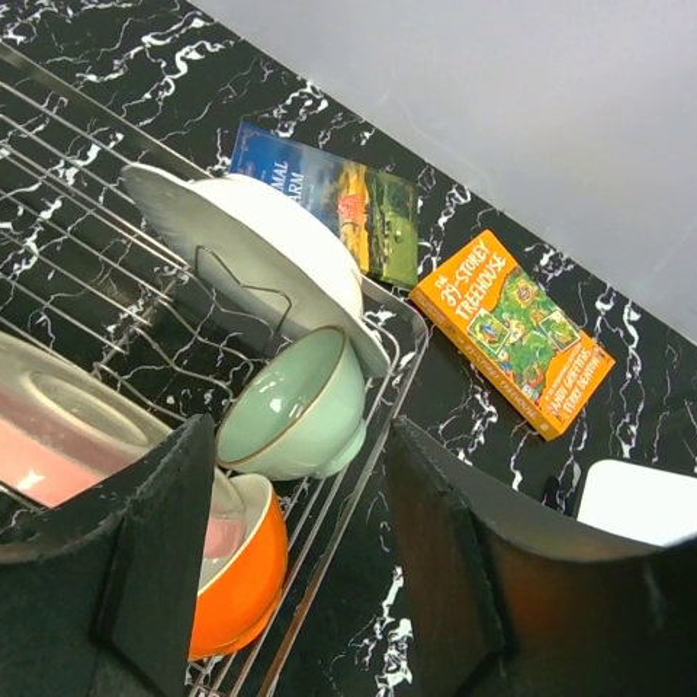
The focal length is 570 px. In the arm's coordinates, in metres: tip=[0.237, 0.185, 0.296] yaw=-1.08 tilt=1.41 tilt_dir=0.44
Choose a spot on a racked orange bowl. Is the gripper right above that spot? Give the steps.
Racked orange bowl: at (246, 583)
Going straight down, the gripper lands at: (175, 589)
Offset right in the picture ≈ 0.018 m
Offset up in the picture ≈ -0.017 m
Picture right, in the arm's axes = (cos(yaw), sin(yaw)) = (cos(-1.08), sin(-1.08)) = (0.471, -0.882)
Picture up, in the arm's axes = (-sin(yaw), cos(yaw)) = (0.882, 0.471)
Move = offset right × picture right + offset up × picture up = 0.018 × (0.471, -0.882) + (-0.017) × (0.882, 0.471) = (-0.007, -0.024) m
Target = tip + move = (0.237, 0.185) + (-0.007, -0.024) = (0.230, 0.161) m
Distance to move = √((-0.007)² + (-0.024)²) = 0.025 m
Lined up (within 0.02 m)? 0.025 ≥ 0.02, so no
